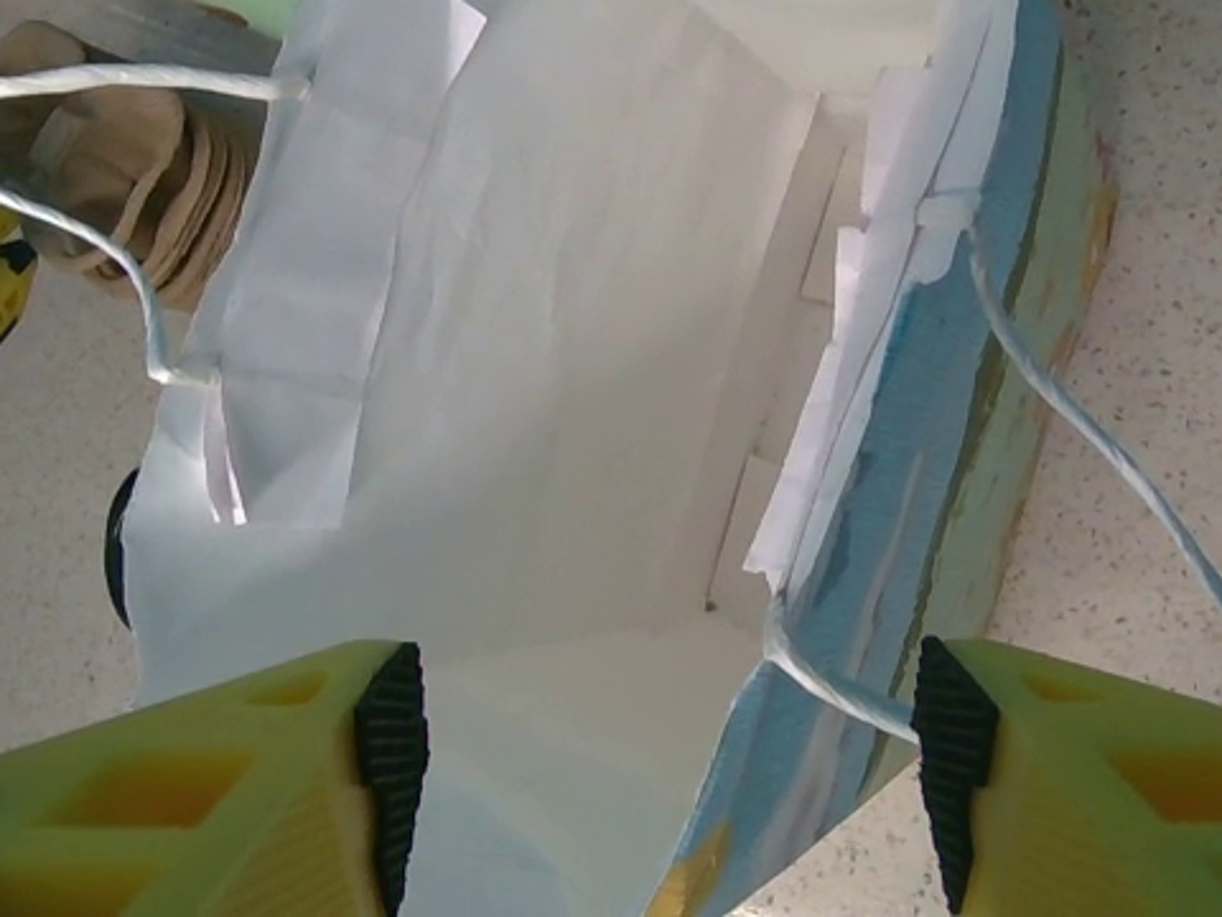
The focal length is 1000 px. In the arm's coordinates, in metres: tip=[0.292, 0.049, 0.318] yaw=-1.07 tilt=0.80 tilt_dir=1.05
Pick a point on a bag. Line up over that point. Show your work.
Bag: at (589, 383)
Where the gripper would land: (816, 639)
Gap right in the picture ~ -0.128 m
Gap up in the picture ~ 0.058 m
Picture right, in the arm's axes = (cos(yaw), sin(yaw)) = (cos(-1.07), sin(-1.07)) = (0.480, -0.877)
Picture up, in the arm's axes = (-sin(yaw), cos(yaw)) = (0.877, 0.480)
Move = gap right * picture right + gap up * picture up = -0.128 * (0.480, -0.877) + 0.058 * (0.877, 0.480) = (-0.011, 0.140) m
New position = tip + move = (0.292, 0.049) + (-0.011, 0.140) = (0.281, 0.189) m
Distance to move = sqrt((-0.011)**2 + 0.140**2) = 0.140 m
Lined up to begin with (within 0.02 m)? 0.140 >= 0.02, so no
